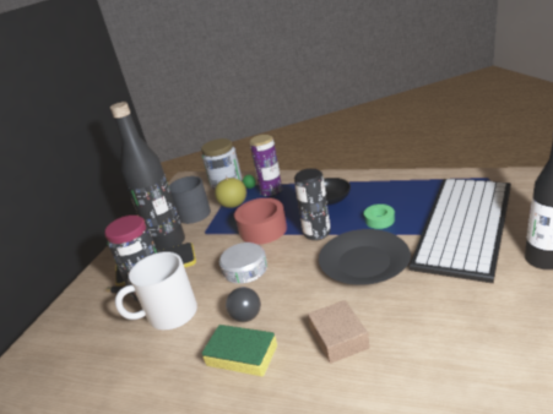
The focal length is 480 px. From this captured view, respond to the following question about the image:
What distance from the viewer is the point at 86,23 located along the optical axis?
1.087 m

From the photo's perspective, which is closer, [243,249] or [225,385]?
[225,385]

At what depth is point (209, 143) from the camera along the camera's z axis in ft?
3.764

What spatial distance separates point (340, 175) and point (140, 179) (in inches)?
18.47

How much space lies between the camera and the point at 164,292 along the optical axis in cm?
74.0

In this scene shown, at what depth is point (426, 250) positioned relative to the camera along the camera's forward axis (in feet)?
2.646

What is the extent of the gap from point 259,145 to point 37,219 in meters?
0.478

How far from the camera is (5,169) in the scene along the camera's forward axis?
888 mm

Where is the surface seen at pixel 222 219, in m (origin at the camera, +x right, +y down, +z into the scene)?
(-0.118, 0.029, 1.043)

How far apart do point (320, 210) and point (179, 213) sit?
34.3cm

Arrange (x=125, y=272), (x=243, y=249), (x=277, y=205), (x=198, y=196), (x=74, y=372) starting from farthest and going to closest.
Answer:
(x=198, y=196) > (x=277, y=205) > (x=243, y=249) > (x=125, y=272) > (x=74, y=372)

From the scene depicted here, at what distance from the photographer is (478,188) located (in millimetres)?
944

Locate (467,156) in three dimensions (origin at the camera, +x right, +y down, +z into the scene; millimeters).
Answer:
(1101, -291, 2750)

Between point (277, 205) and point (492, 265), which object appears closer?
point (492, 265)

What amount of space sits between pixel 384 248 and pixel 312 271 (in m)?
0.138

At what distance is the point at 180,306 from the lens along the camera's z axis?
30.19 inches

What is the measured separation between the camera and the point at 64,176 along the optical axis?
3.359 feet
